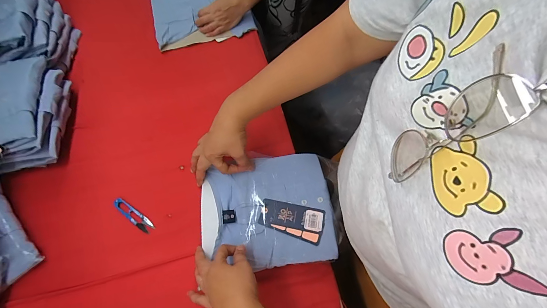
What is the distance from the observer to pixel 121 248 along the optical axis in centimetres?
51.0

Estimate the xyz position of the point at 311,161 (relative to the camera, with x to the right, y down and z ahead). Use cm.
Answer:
(7.8, 1.4, 53.0)

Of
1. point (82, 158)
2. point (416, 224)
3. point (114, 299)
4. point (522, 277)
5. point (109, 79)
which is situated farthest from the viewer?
point (109, 79)

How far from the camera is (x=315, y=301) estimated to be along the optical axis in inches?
18.82

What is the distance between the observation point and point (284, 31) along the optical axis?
1.066 metres

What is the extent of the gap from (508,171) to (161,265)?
0.537 m

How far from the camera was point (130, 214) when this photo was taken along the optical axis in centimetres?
52.7

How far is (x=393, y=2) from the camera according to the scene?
28.4 cm

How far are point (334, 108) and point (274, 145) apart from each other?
24.79 inches

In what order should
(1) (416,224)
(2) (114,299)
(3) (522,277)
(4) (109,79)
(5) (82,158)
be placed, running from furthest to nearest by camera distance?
(4) (109,79) > (5) (82,158) > (2) (114,299) > (1) (416,224) > (3) (522,277)

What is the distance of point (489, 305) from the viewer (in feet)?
0.589

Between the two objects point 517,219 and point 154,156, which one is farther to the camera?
point 154,156

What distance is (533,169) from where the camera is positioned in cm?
16.0

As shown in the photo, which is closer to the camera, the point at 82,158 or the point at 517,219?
the point at 517,219

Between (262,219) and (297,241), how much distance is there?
0.245 feet

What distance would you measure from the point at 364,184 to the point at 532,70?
0.215 m

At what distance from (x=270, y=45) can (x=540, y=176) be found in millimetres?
1089

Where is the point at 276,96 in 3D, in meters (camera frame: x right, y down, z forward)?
(0.005, -0.097, 0.425)

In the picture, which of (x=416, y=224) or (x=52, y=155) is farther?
(x=52, y=155)

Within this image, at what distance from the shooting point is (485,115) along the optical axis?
183mm

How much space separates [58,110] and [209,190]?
37.4cm

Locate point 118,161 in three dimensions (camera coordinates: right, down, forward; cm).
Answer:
(-35.0, 1.6, 57.4)

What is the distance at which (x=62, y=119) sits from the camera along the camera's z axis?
558mm
